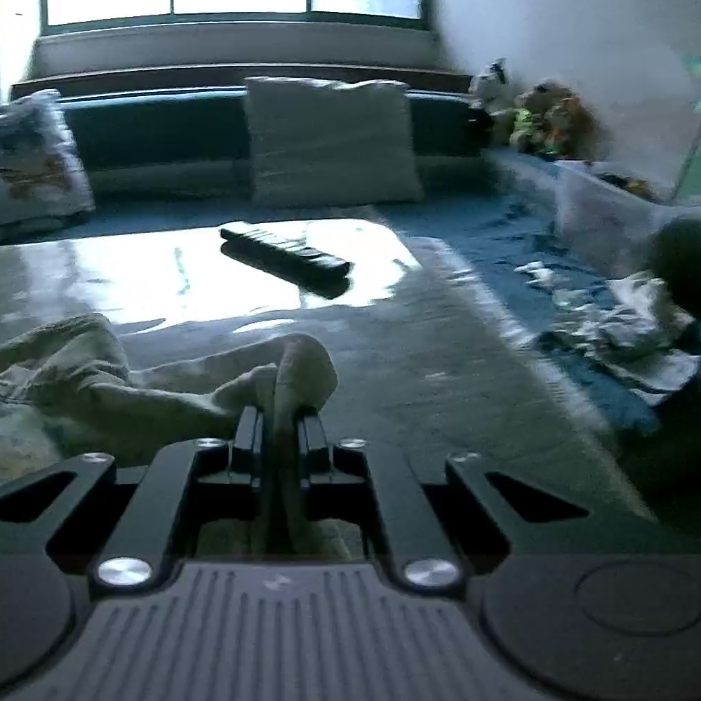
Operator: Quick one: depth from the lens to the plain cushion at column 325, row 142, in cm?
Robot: 176.1 cm
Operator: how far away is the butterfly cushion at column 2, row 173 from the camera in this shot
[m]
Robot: 1.482 m
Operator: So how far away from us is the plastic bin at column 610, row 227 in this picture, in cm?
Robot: 114.9 cm
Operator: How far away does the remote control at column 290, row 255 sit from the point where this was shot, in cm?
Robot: 51.3 cm
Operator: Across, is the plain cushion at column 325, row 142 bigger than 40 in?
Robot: Nope
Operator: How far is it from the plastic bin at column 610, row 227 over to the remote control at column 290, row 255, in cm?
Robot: 107.3 cm
